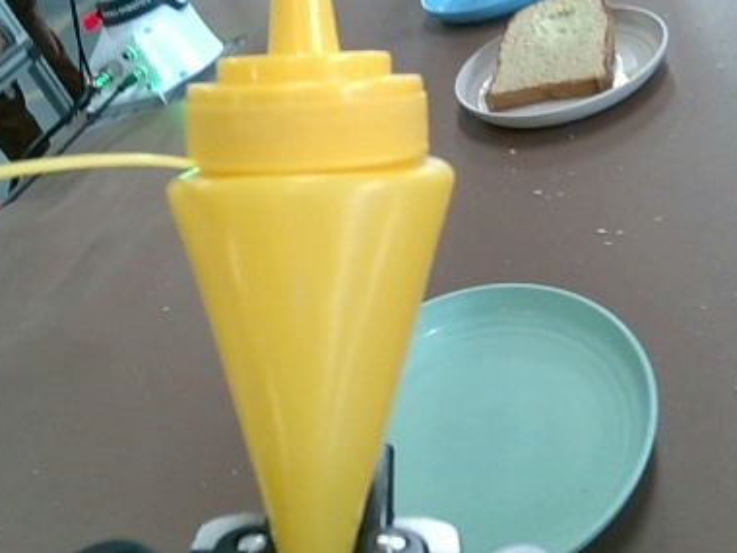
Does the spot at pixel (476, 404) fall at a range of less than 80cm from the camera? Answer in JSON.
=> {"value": true}
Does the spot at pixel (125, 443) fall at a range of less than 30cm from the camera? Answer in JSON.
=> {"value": false}
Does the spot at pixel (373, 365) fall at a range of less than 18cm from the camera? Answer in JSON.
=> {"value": true}
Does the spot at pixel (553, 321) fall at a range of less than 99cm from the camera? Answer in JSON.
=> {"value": true}
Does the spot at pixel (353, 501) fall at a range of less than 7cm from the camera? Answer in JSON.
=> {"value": false}
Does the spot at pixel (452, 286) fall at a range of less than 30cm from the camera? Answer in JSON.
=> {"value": false}
